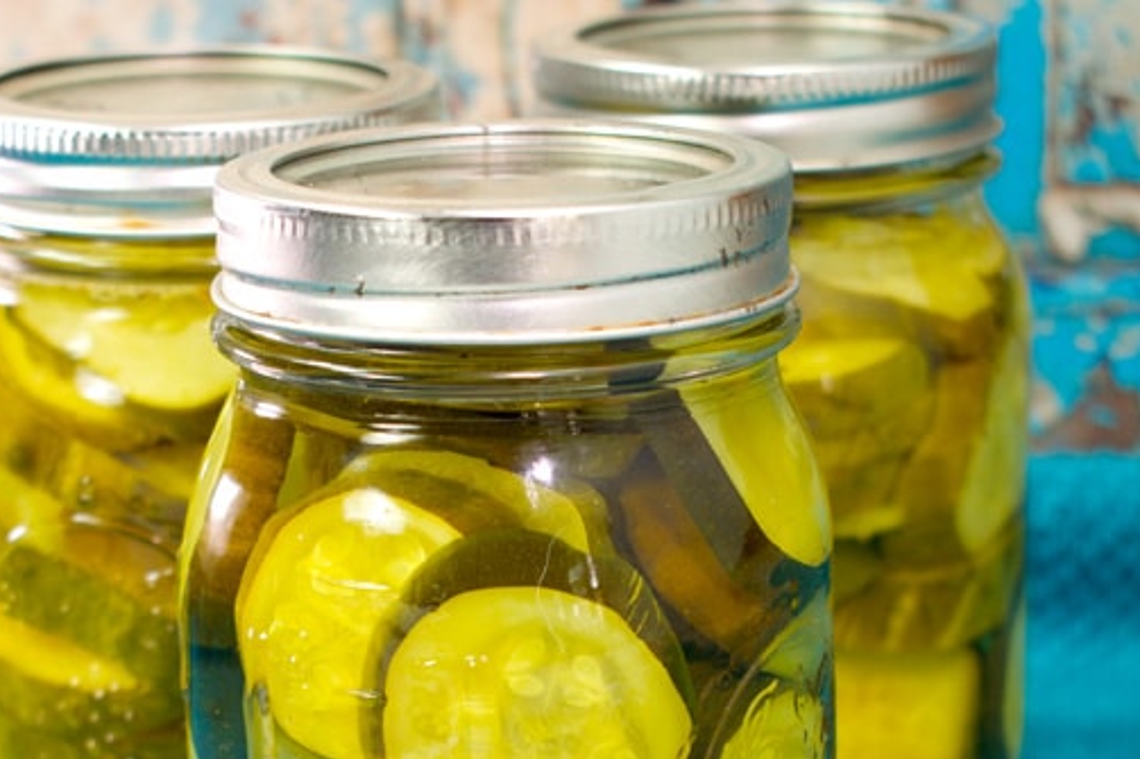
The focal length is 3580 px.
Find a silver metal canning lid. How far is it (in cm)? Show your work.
Pixel: (504, 234)
Opposite edges: (218, 239), (785, 225)
Apparent size = √((785 - 218)² + (239 - 225)²) = 567 px
Real size ≈ 7.2 cm
Depth = focal length · real size / apparent size = 3580 · 7.2 / 567 = 45.5 cm
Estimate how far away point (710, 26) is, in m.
0.624
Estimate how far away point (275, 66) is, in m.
0.598
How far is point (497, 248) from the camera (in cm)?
44.4
